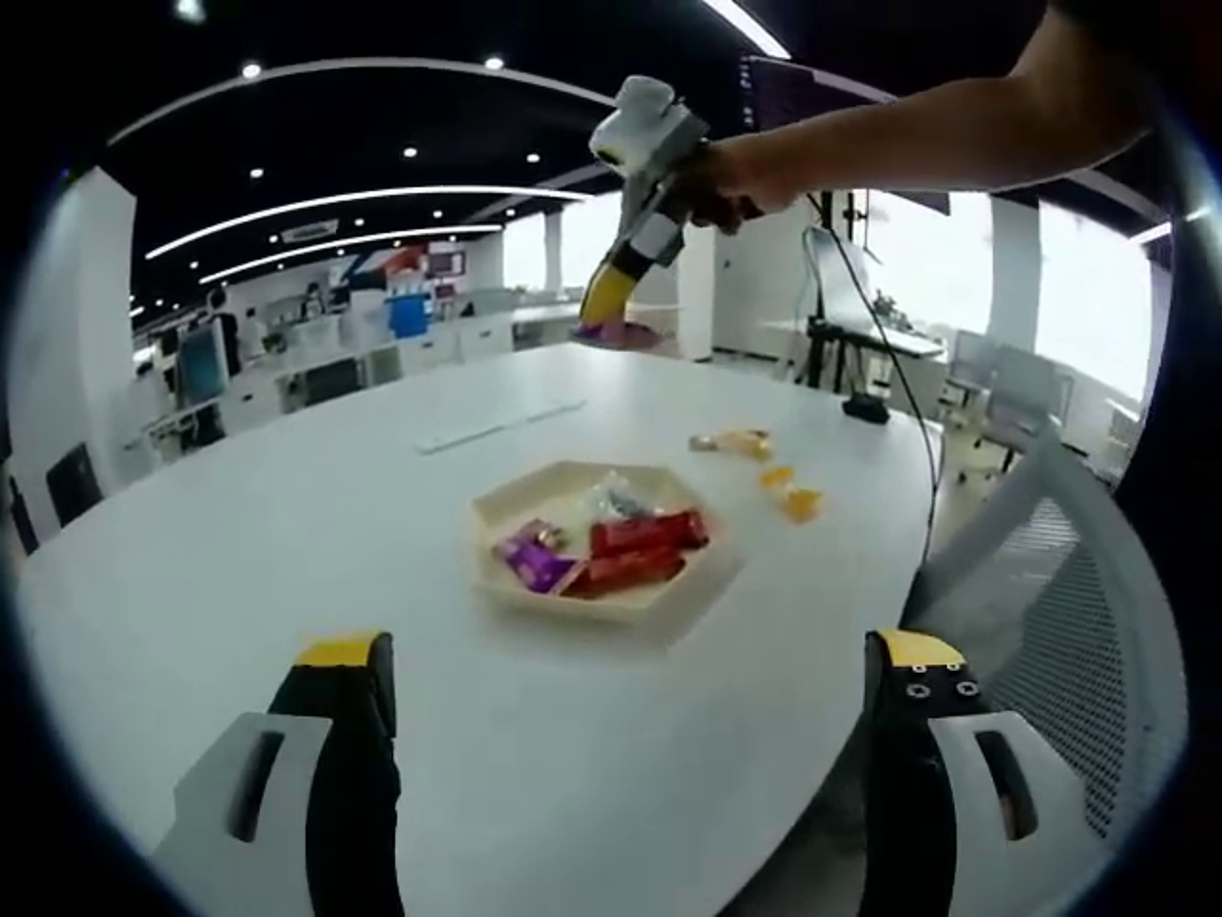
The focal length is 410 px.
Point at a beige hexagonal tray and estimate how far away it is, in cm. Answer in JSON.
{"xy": [554, 491], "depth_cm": 40.9}
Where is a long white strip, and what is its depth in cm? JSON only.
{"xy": [489, 228], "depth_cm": 571.2}
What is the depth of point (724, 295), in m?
4.848
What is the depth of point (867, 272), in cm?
98.9
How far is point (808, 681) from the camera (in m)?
0.208
